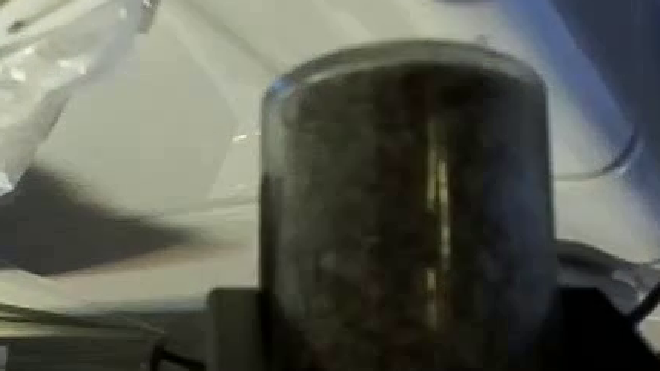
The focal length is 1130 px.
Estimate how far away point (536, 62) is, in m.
0.22
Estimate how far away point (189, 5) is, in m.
0.20
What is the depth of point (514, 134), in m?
0.15
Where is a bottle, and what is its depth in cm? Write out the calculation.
Position in the image: (412, 187)
Edge pixels: (263, 292), (558, 288)
Size in pixels = sqrt((558 - 263)^2 + (292 - 288)^2) = 295 px
Actual size: about 3.9 cm
Depth = focal length * actual size / size in pixels = 1130 * 3.9 / 295 = 14.9 cm
